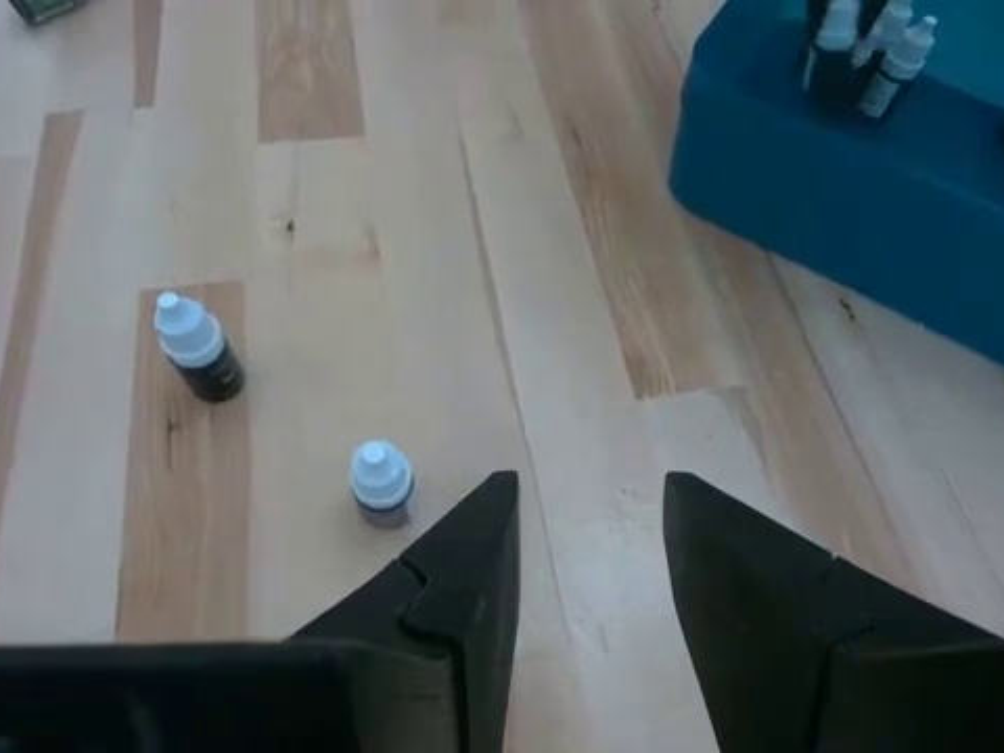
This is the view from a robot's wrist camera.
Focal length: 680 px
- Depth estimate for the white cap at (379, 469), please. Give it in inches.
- Close to 7.4 in.
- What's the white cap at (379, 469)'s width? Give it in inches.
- Just about 0.7 in.
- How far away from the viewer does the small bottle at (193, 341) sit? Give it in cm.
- Looks like 20.6 cm.
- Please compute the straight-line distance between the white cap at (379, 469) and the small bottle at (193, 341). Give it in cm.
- 7.3 cm
